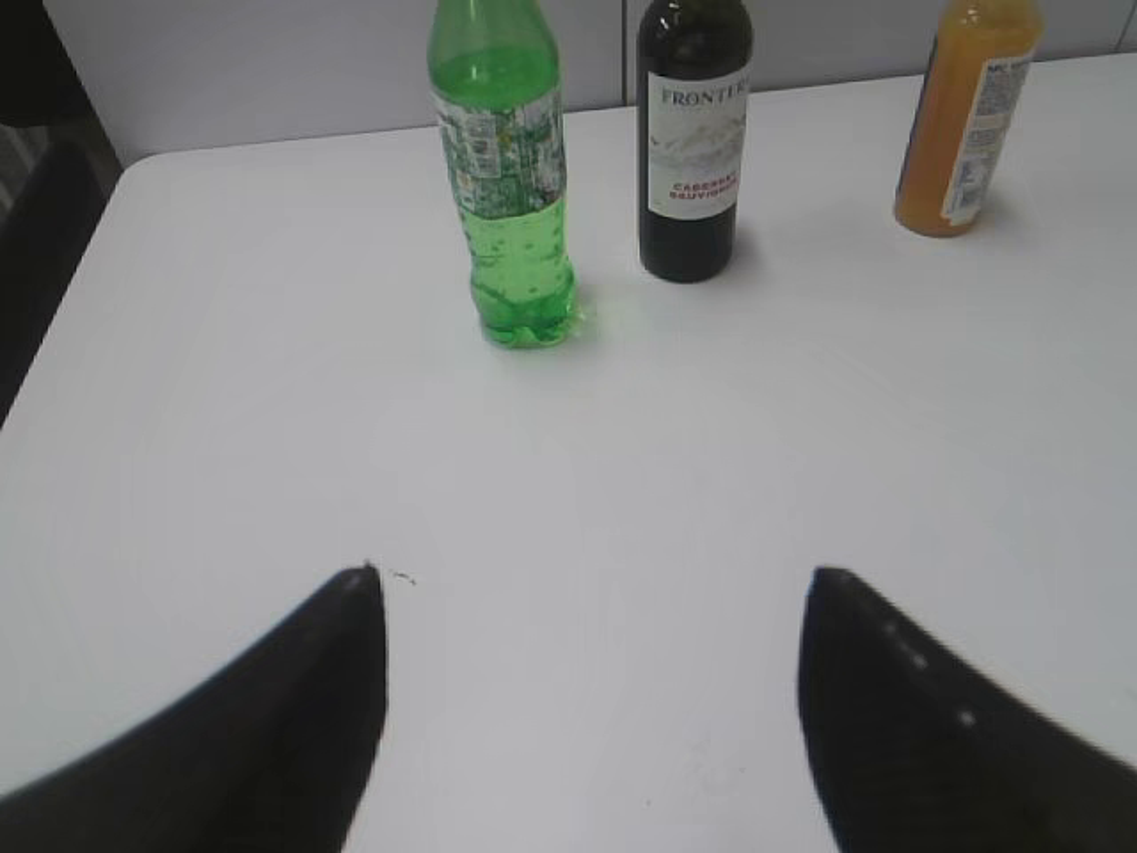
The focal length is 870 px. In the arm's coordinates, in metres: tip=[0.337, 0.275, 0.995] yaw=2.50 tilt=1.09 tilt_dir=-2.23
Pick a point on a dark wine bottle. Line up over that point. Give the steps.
Dark wine bottle: at (690, 141)
Going straight down, the gripper lands: below the picture
Error right in the picture ~ 0.062 m
Error up in the picture ~ 0.357 m
Picture right, in the arm's axes = (cos(yaw), sin(yaw)) = (cos(2.50), sin(2.50)) = (-0.801, 0.598)
Picture up, in the arm's axes = (-sin(yaw), cos(yaw)) = (-0.598, -0.801)
Move = error right * picture right + error up * picture up = 0.062 * (-0.801, 0.598) + 0.357 * (-0.598, -0.801) = (-0.263, -0.249) m
New position = tip + move = (0.337, 0.275) + (-0.263, -0.249) = (0.074, 0.026) m
Length of the move = sqrt((-0.263)**2 + (-0.249)**2) = 0.362 m
Lined up before moving (within 0.02 m)? 0.362 >= 0.02, so no
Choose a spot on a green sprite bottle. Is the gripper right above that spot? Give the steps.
Green sprite bottle: at (503, 169)
Going straight down, the gripper lands: below the picture
Error right in the picture ~ -0.034 m
Error up in the picture ~ 0.306 m
Picture right, in the arm's axes = (cos(yaw), sin(yaw)) = (cos(2.50), sin(2.50)) = (-0.801, 0.598)
Picture up, in the arm's axes = (-sin(yaw), cos(yaw)) = (-0.598, -0.801)
Move = error right * picture right + error up * picture up = -0.034 * (-0.801, 0.598) + 0.306 * (-0.598, -0.801) = (-0.156, -0.265) m
New position = tip + move = (0.337, 0.275) + (-0.156, -0.265) = (0.181, 0.010) m
Length of the move = sqrt((-0.156)**2 + (-0.265)**2) = 0.308 m
Lined up (within 0.02 m)? 0.308 >= 0.02, so no
